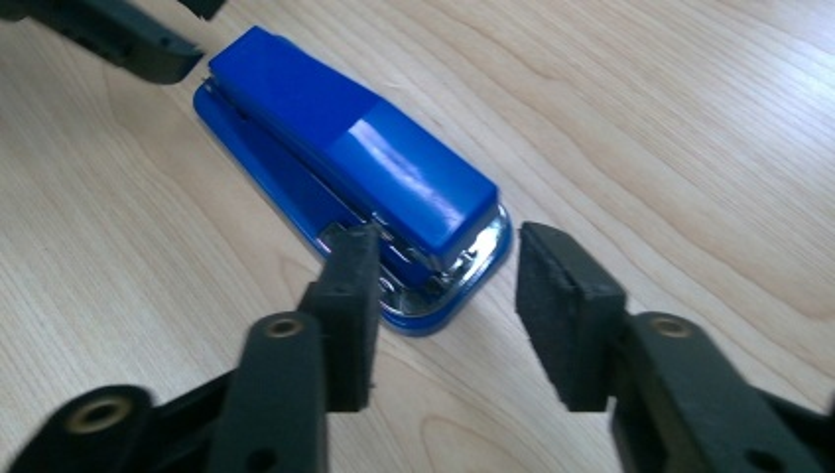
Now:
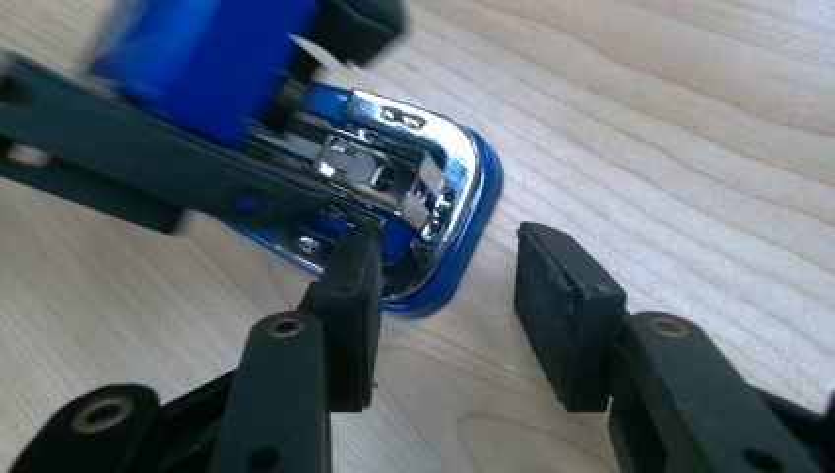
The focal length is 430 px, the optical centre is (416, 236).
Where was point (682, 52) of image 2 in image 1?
[643, 173]
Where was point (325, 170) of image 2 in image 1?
hidden
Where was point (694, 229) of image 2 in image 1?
hidden
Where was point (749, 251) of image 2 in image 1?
hidden
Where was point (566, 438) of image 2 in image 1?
[503, 448]
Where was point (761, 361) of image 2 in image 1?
hidden
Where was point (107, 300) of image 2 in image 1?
[114, 258]
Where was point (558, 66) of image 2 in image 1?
[553, 157]
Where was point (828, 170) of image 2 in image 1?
[719, 286]
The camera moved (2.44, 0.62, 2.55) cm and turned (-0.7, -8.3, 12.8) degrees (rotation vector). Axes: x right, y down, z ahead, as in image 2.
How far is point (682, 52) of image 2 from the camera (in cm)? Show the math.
Match in image 1: (643, 173)
Lens distortion: small
Corrected for the turn = (643, 173) rotated by (0.7, 8.3, -12.8) degrees = (707, 101)
Parallax in y = 101 - 52 = 49 px
Pixels from centre = 101 - 236 = -135 px
Depth = (focal length × move down - pixels from centre × move ahead) / parallax = (430 × 0.62 - (-135) × 2.55) / 49 = (266.6 - (-344.25)) / 49 = 610.85 / 49 = 12.5 cm
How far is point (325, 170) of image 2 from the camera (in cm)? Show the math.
Match in image 1: hidden, so can't triangulate
Depth by eye ≈ 9.6 cm
